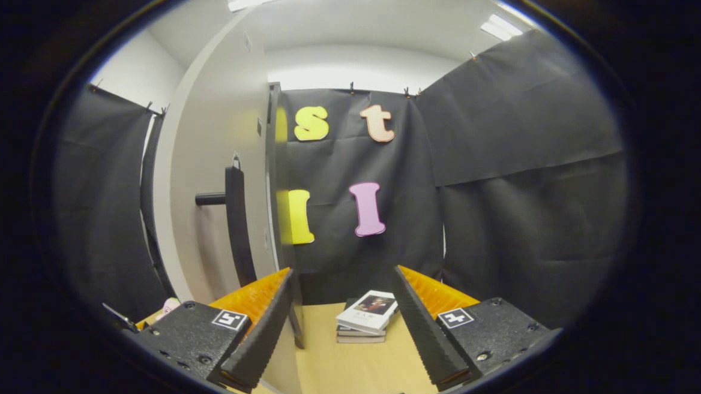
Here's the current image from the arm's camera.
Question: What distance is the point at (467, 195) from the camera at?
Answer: 78.9 centimeters

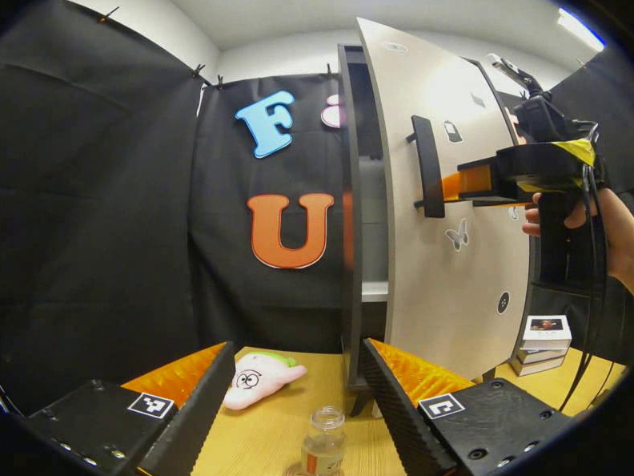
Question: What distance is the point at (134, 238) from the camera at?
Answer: 68.9 centimeters

